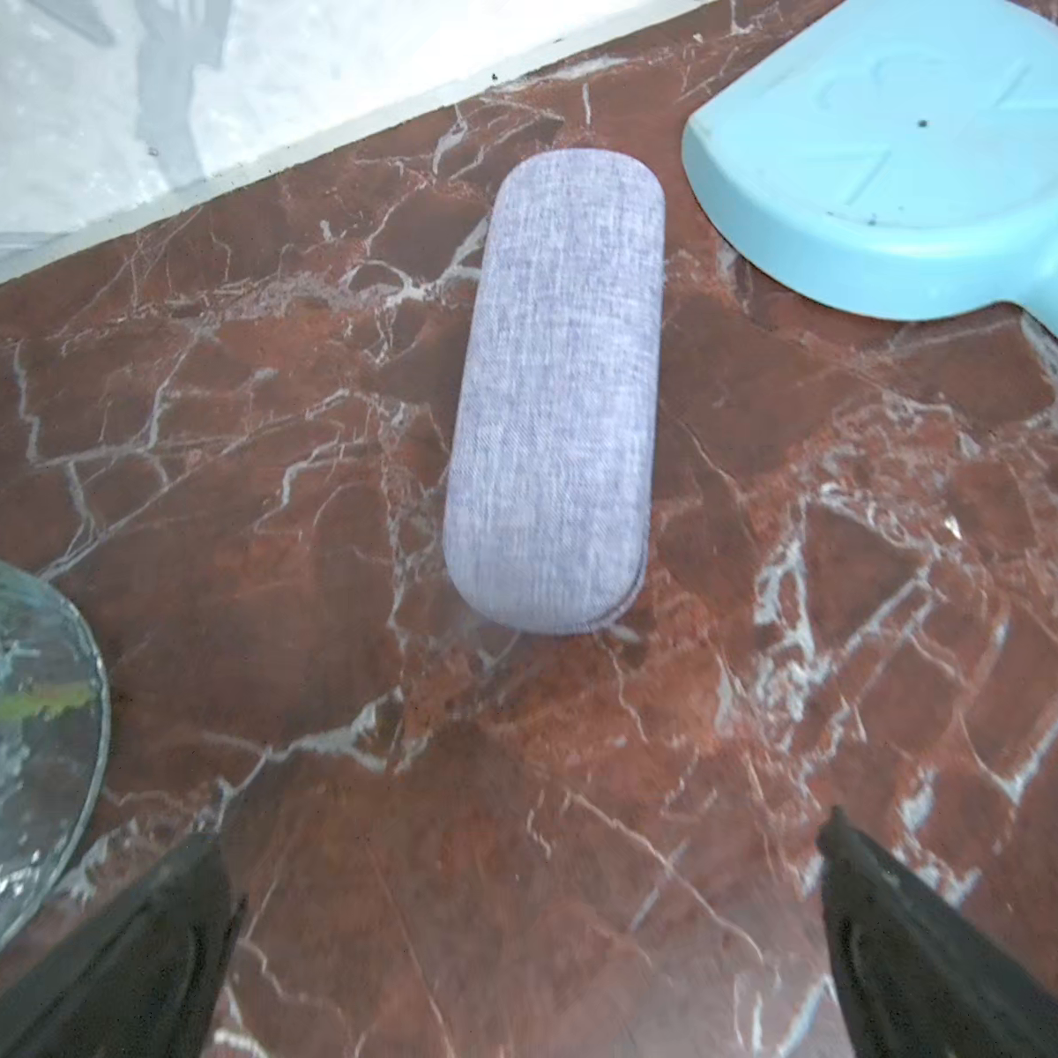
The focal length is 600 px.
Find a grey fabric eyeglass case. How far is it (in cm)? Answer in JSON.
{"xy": [551, 465], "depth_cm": 17.3}
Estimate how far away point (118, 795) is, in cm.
18.8
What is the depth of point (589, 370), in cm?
17.9
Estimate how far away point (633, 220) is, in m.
0.20
